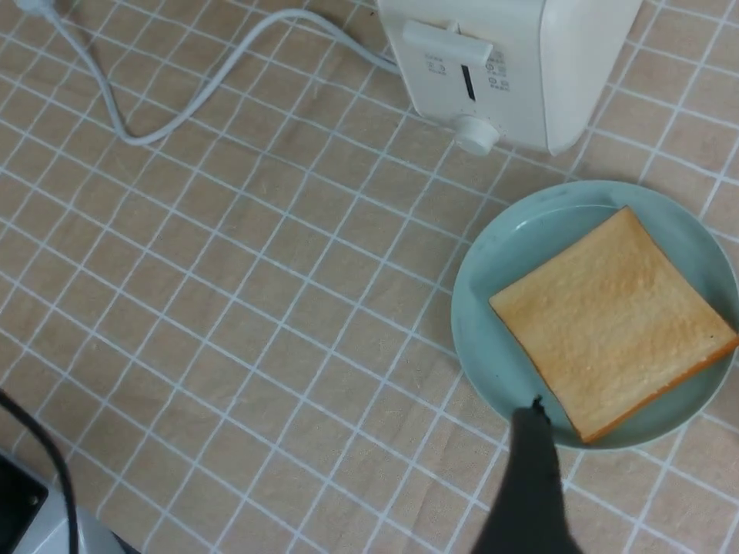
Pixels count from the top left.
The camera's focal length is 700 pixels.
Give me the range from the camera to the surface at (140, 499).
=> It's roughly 0.534 m from the lens.
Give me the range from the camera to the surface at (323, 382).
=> It's roughly 0.517 m from the lens.
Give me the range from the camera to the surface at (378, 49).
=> It's roughly 0.607 m from the lens.
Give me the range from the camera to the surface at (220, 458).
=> It's roughly 0.523 m from the lens.
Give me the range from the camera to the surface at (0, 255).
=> It's roughly 0.663 m from the lens.
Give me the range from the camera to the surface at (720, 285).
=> It's roughly 0.438 m from the lens.
